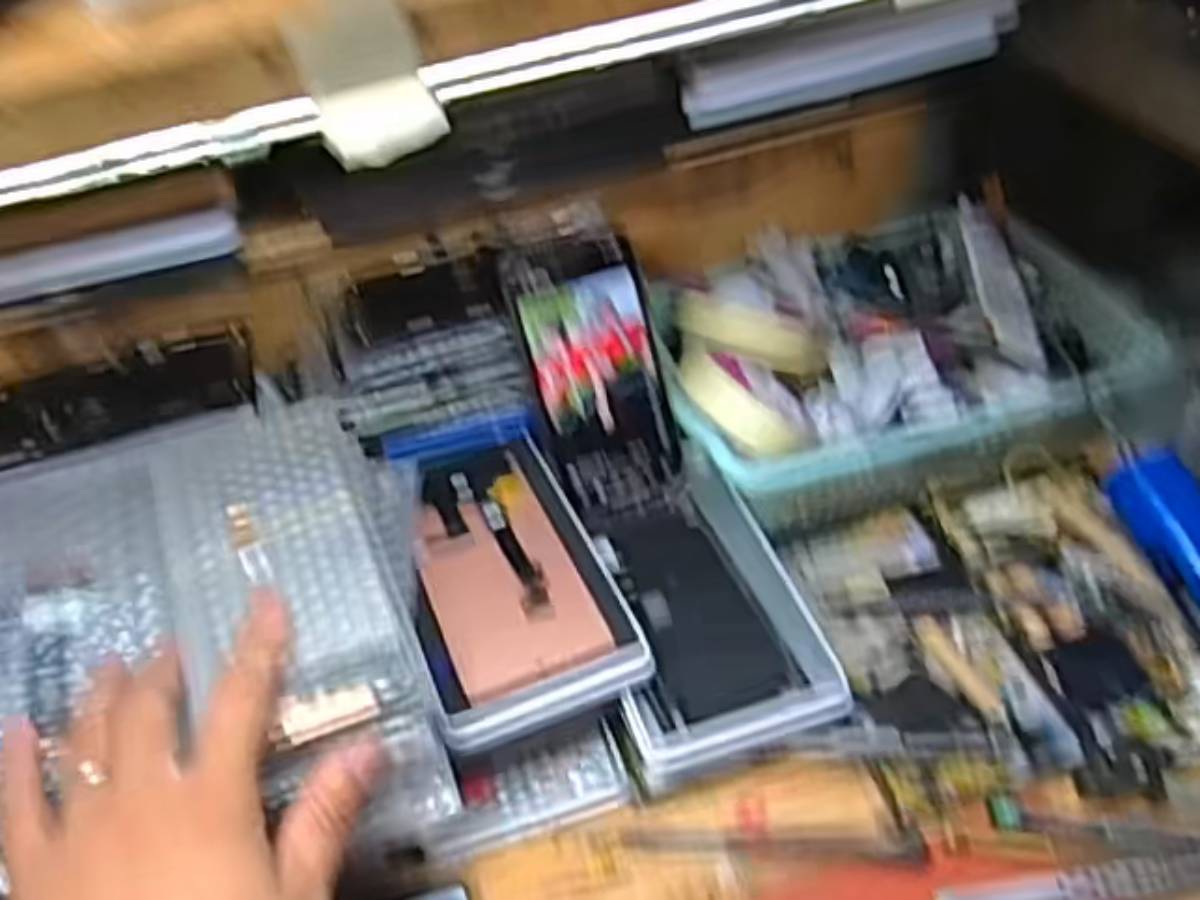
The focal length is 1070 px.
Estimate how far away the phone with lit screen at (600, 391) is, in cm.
59.7
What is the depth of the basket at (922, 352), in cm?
66.2
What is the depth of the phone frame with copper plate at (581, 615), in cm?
54.5
